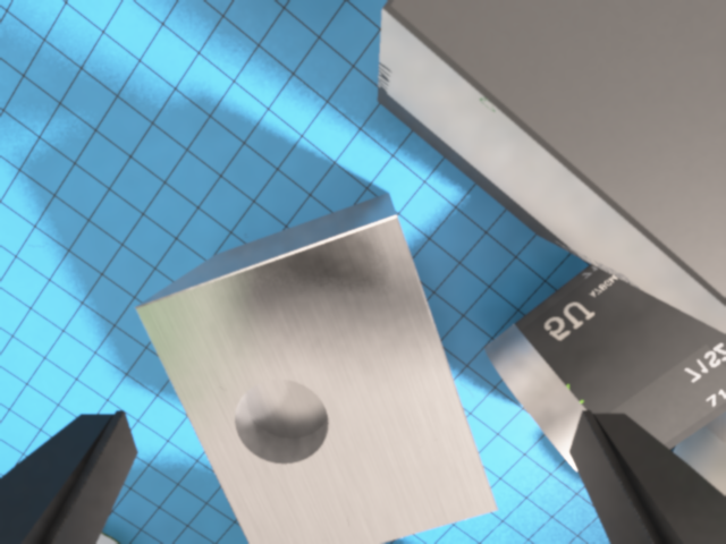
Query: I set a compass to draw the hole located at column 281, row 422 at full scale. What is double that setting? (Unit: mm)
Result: 28
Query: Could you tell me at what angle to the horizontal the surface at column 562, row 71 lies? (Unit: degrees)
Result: 0
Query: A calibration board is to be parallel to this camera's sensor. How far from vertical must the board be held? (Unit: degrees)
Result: 76
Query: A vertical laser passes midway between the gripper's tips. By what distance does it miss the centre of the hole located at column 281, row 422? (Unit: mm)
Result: 35
